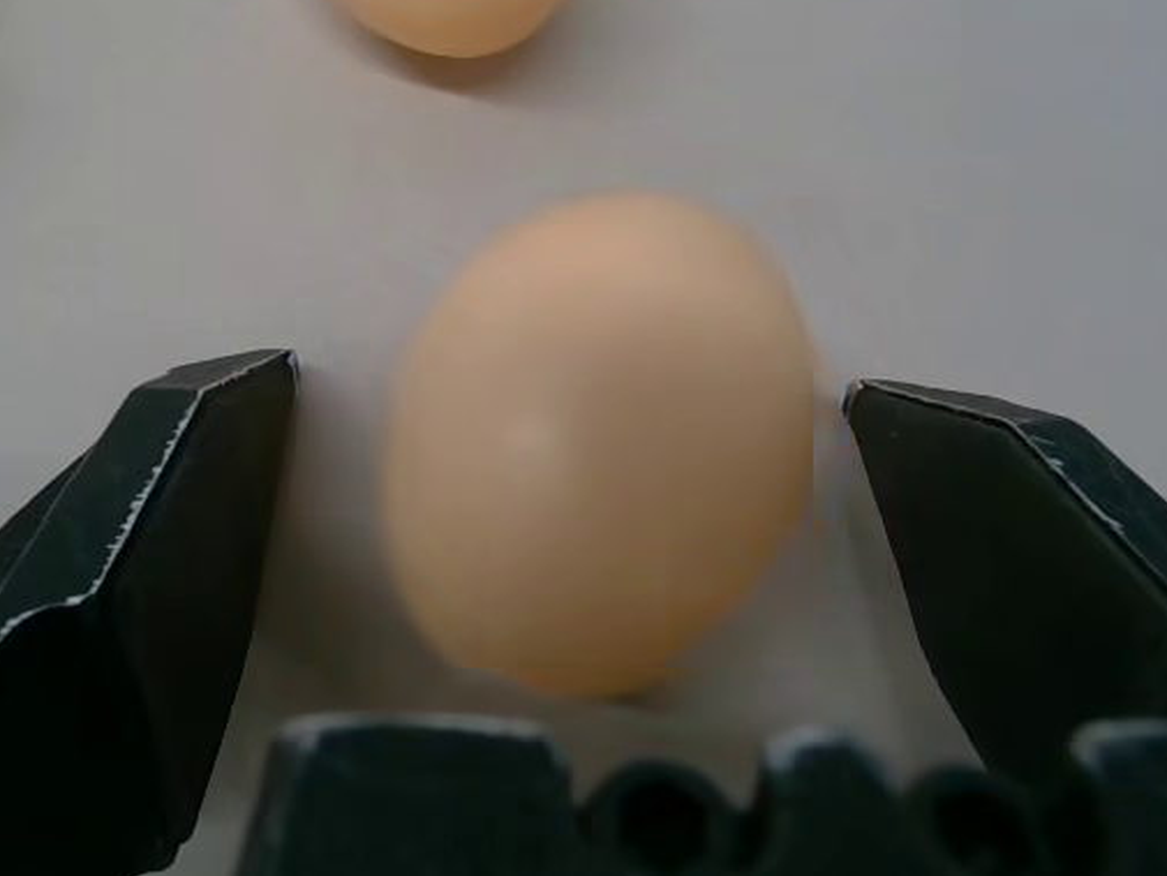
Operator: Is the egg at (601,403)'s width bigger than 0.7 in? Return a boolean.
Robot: True
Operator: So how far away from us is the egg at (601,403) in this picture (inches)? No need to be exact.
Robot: 3
